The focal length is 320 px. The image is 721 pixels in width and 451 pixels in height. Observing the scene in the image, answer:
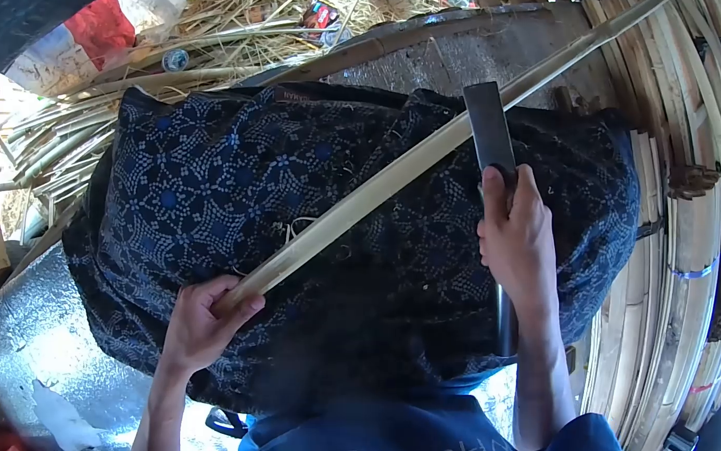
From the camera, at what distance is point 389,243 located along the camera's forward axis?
328 mm

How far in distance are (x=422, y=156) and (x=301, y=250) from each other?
0.470 ft

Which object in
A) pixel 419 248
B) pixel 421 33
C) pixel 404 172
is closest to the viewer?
pixel 404 172

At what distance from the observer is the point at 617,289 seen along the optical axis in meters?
0.432

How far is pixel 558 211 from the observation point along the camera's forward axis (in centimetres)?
27.1

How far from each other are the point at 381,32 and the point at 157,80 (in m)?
0.621

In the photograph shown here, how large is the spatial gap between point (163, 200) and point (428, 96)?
320 millimetres

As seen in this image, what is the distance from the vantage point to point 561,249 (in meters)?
0.270

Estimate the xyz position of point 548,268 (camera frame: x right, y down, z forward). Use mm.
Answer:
(161, 34, 238)

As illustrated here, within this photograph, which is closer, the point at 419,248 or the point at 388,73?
the point at 419,248

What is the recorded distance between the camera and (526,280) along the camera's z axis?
0.236 meters

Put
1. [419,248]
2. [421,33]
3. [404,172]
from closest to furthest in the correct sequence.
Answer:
[404,172]
[419,248]
[421,33]

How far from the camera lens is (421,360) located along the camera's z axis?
0.334m

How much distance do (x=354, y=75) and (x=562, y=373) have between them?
44.4 centimetres

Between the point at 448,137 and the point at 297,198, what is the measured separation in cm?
15.8

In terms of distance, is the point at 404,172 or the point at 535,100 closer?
the point at 404,172

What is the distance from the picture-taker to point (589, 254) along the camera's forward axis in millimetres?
263

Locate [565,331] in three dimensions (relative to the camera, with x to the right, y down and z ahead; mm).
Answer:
(245, 121, 308)

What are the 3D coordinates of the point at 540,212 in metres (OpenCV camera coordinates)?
(0.155, -0.013, 0.245)

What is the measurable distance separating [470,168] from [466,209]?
0.043 meters

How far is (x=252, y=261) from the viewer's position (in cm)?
31.8

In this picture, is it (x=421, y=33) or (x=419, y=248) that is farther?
(x=421, y=33)

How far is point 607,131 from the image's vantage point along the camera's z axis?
294 mm
